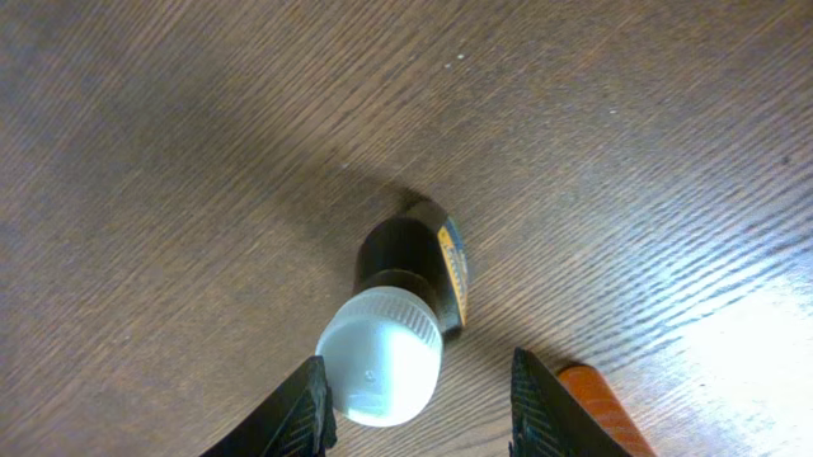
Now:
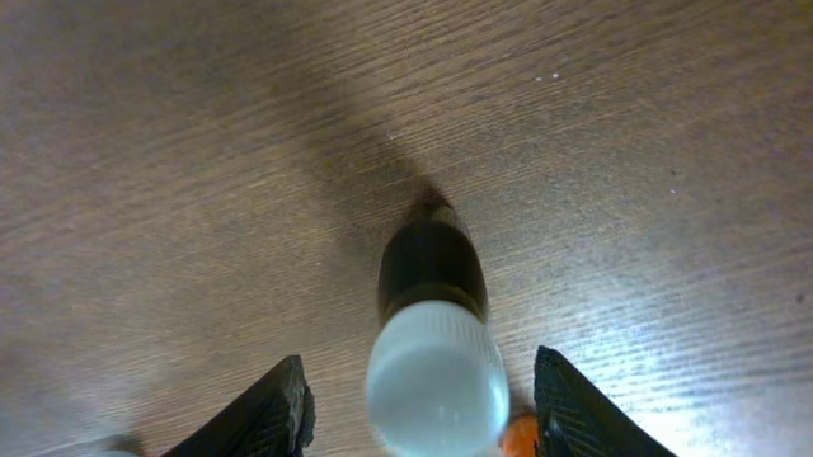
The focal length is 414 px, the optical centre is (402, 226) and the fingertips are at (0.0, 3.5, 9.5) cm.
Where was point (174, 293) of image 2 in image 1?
[223, 364]
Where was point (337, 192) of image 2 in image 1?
[319, 228]
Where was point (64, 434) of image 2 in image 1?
out of view
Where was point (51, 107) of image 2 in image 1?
[81, 246]
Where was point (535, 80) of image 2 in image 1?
[445, 68]
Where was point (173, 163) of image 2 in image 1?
[184, 255]
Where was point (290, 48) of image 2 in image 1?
[238, 127]
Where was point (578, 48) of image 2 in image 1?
[471, 25]
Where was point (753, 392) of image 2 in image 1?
[783, 269]
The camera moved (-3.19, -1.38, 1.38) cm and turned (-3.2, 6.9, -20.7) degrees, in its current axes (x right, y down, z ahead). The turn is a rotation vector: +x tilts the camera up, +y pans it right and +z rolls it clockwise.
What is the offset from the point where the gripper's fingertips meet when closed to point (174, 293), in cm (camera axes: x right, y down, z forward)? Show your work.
In image 1: (223, 364)
Lens distortion: small
Corrected for the turn = (223, 364) rotated by (3.2, -6.9, 20.7) degrees = (128, 263)
Shift in x = 128 − 174 = -46 px
Pixels from centre = 128 − 402 = -274 px
Depth = (focal length × move right − pixels from centre × move ahead) / shift = (414 × (-3.19) − (-274) × 1.38) / (-46) = (-1320.66 − (-378.12)) / (-46) = -942.54 / (-46) = 20.5 cm
Right of the camera = (x − centre x) × depth / focal length = (174 − 402) × 20.5 / 414 = -11.3 cm
Down from the camera = (y − centre y) × depth / focal length = (293 − 226) × 20.5 / 414 = 3.3 cm
From the fingertips = (right, down, depth) − fingertips = (-11.3, 3.3, 20.5) − (0.0, 3.5, 9.5) = (-11.3, -0.2, 11.0) cm
Between the fingers? no
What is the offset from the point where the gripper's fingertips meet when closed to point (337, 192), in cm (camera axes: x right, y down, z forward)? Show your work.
In image 1: (319, 228)
Lens distortion: small
Corrected for the turn = (319, 228) rotated by (3.2, -6.9, 20.7) degrees = (275, 165)
Shift in x = 275 − 337 = -62 px
Pixels from centre = 275 − 402 = -127 px
Depth = (focal length × move right − pixels from centre × move ahead) / shift = (414 × (-3.19) − (-127) × 1.38) / (-62) = (-1320.66 − (-175.26)) / (-62) = -1145.4 / (-62) = 18.5 cm
Right of the camera = (x − centre x) × depth / focal length = (337 − 402) × 18.5 / 414 = -2.9 cm
Down from the camera = (y − centre y) × depth / focal length = (192 − 226) × 18.5 / 414 = -1.5 cm
From the fingertips = (right, down, depth) − fingertips = (-2.9, -1.5, 18.5) − (0.0, 3.5, 9.5) = (-2.9, -5.0, 9.0) cm
Between the fingers? no
